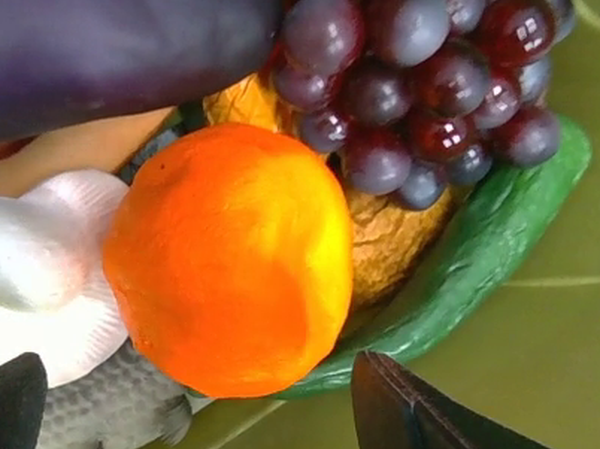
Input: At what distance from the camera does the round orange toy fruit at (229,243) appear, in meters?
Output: 0.144 meters
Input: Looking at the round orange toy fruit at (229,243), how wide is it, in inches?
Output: 2.4 inches
